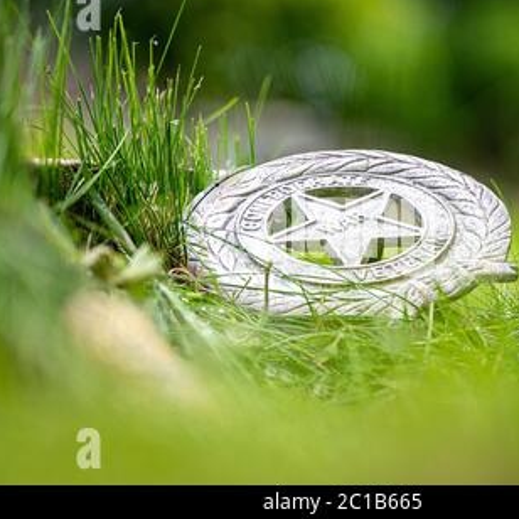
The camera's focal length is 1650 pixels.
What's the distance between the circular metal marker at x=347, y=235 and the engraved star at x=346, y=224? 0.8 cm.
the spot at x=332, y=221 further from lens than the spot at x=133, y=385 Yes.
What's the depth to the circular metal marker at x=347, y=235? 76.8 cm.
What depth does the camera see the engraved star at x=346, y=224 at? 77.4 cm.
Tell me the distance from the viewpoint to the spot at x=341, y=204. 78.9 cm.
what is distance of the spot at x=194, y=238 to the camera 75.2 cm.
If you measured straight from the spot at x=332, y=221 to the spot at x=133, y=385 with a ruler, what would you get? 21.6 cm.
